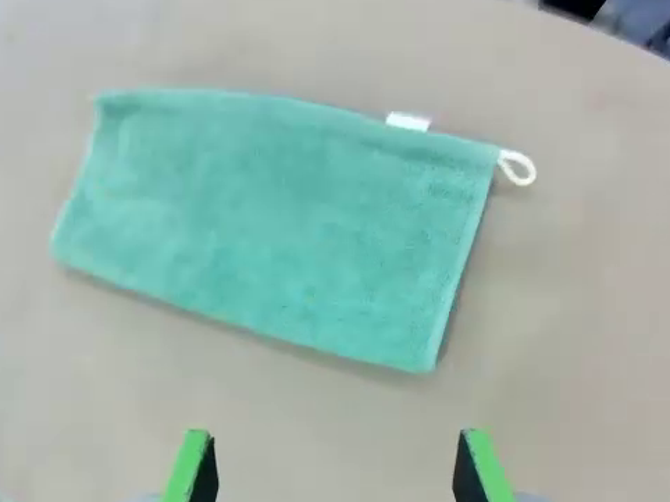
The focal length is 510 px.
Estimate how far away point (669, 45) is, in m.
0.937
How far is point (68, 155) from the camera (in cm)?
42.5
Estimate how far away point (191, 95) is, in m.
0.380
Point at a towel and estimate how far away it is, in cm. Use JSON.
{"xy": [277, 224], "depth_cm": 36.8}
